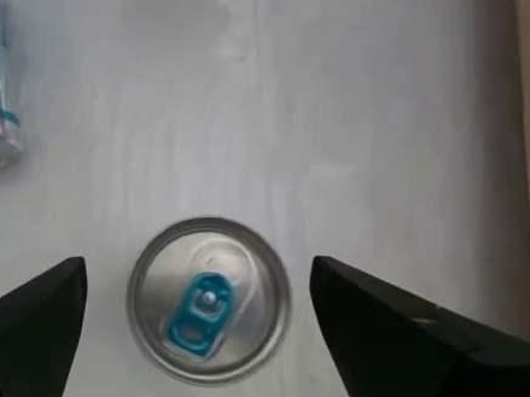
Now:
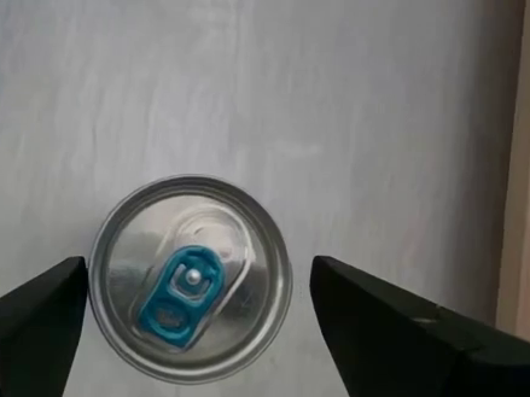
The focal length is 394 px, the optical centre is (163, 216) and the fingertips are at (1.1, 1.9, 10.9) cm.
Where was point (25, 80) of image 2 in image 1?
[65, 144]
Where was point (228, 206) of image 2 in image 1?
[235, 239]
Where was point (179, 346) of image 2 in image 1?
[201, 356]
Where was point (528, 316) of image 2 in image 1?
out of view
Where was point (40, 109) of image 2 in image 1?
[78, 167]
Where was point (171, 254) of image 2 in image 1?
[189, 281]
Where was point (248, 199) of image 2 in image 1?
[249, 232]
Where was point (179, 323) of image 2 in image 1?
[200, 337]
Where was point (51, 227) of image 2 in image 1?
[93, 266]
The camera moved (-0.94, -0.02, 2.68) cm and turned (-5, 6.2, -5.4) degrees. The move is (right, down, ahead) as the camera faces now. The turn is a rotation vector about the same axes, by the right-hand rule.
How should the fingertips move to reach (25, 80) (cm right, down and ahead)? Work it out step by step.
Match in image 1: (65, 144)
Lens distortion: small, but the point shifts too little to triangulate reliably
Depth by eye ~ 22.9 cm
Right of the camera = (x - centre x) * depth / focal length = (25 - 163) * 22.9 / 394 = -8.0 cm
Down from the camera = (y - centre y) * depth / focal length = (80 - 216) * 22.9 / 394 = -7.9 cm
From the fingertips = (right, down, depth) - fingertips = (-8.0, -7.9, 22.9) - (1.1, 1.9, 10.9) = (-9.1, -9.8, 12.0) cm
If I closed now, would that point be between the fingertips? no
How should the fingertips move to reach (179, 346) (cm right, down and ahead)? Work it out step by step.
Match in image 1: (201, 356)
Lens distortion: small
With the camera's turn undone = (201, 356) rotated by (5, -6.2, 5.4) degrees = (146, 319)
Shift in x = 146 - 179 = -33 px
Pixels from centre = 146 - 163 = -17 px
Depth = (focal length * move right - pixels from centre * move ahead) / shift = (394 * (-0.94) - (-17) * 2.68) / (-33) = (-370.36 - (-45.56)) / (-33) = -324.8 / (-33) = 9.8 cm
Right of the camera = (x - centre x) * depth / focal length = (179 - 163) * 9.8 / 394 = 0.4 cm
Down from the camera = (y - centre y) * depth / focal length = (346 - 216) * 9.8 / 394 = 3.2 cm
From the fingertips = (right, down, depth) - fingertips = (0.4, 3.2, 9.8) - (1.1, 1.9, 10.9) = (-0.7, 1.3, -1.1) cm
If I closed now, would that point be between the fingertips? yes
